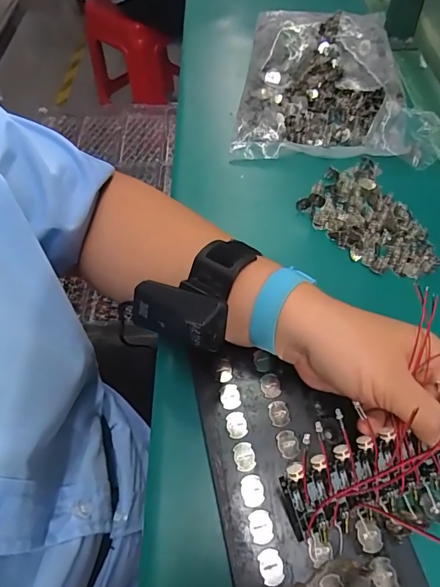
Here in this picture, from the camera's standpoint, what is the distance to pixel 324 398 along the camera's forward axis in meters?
0.301

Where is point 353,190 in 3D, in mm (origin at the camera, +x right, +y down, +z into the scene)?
(141, -109, 425)

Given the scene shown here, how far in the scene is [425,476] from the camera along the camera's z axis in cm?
26.2

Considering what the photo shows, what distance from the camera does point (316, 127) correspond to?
1.580 feet

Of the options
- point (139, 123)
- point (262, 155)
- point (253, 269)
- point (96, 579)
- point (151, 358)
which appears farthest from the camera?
point (139, 123)

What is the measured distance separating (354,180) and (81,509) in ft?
1.255

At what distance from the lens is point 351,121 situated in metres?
0.489

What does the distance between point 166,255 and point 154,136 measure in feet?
2.216

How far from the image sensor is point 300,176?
44.6 cm

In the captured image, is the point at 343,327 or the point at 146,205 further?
the point at 146,205

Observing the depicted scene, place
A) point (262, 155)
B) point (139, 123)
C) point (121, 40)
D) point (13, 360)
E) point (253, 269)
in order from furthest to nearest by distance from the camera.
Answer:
1. point (121, 40)
2. point (139, 123)
3. point (262, 155)
4. point (253, 269)
5. point (13, 360)

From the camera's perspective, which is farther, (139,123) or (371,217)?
(139,123)

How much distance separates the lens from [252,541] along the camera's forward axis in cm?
26.1

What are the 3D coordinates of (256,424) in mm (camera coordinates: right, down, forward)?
(26, 93, 299)

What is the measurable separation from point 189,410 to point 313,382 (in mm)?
100

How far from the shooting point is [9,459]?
206 mm

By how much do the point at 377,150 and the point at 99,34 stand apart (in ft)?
4.601

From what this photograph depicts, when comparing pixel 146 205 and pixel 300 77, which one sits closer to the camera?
pixel 146 205

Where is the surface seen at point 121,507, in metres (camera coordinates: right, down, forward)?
(-0.081, 0.178, 0.362)

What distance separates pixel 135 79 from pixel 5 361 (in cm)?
157.4

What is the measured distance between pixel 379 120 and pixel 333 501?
1.259ft

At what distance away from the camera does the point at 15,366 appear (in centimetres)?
21.8

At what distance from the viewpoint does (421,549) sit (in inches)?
10.25
